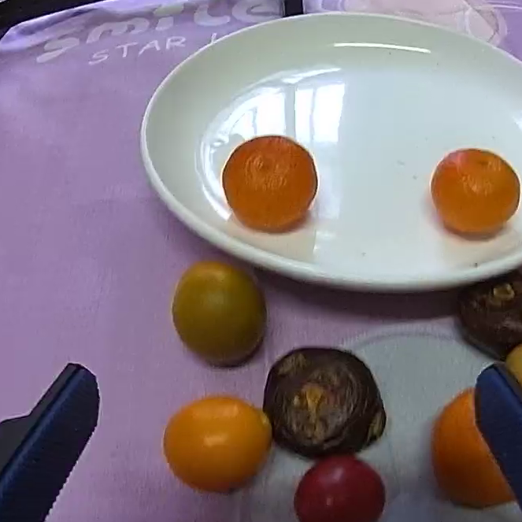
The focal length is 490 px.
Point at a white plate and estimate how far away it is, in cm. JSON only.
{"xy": [372, 67], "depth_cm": 33.2}
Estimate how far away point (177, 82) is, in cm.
29.0
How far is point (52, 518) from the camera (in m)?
0.15
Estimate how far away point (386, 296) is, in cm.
21.6
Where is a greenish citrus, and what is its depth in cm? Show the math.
Position in the image: (220, 312)
Endpoints: (219, 261), (219, 366)
Span in pixels = 366 - 261 = 105 px
Real span: about 4.2 cm
Distance = focal length * real span / span in pixels = 490 * 4.2 / 105 = 19.6 cm
